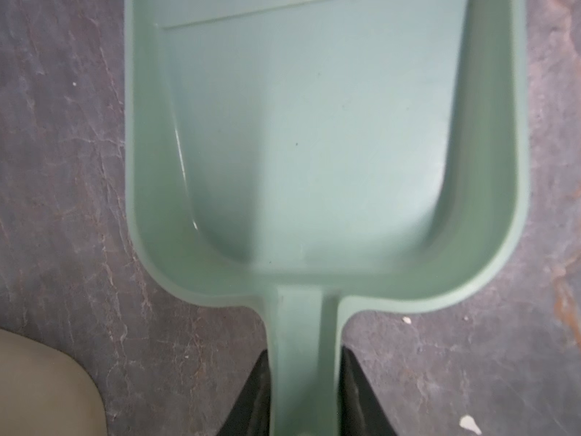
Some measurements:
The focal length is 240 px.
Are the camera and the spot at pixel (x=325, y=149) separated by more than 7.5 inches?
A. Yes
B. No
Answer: B
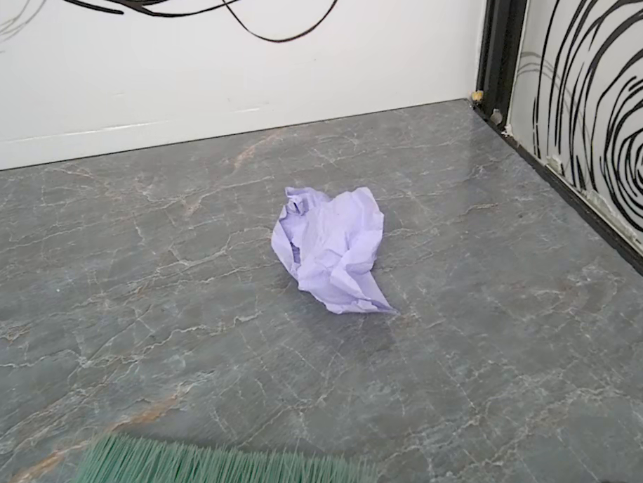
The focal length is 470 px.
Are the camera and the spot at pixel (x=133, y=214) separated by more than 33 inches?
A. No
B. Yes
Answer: A
